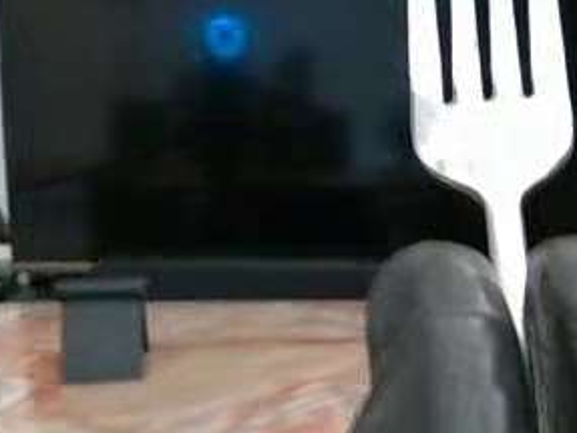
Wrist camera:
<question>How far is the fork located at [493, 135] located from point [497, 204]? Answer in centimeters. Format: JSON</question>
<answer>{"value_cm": 1.4}</answer>
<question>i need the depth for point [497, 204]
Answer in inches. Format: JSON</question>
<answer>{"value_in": 4.6}</answer>
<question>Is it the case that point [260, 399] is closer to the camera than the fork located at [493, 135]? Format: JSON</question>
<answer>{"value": false}</answer>
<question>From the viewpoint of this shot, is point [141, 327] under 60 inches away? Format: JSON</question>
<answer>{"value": true}</answer>
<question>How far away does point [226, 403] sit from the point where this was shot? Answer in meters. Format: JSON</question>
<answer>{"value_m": 0.637}</answer>
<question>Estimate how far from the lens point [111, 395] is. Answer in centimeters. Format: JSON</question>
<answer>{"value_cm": 66.1}</answer>
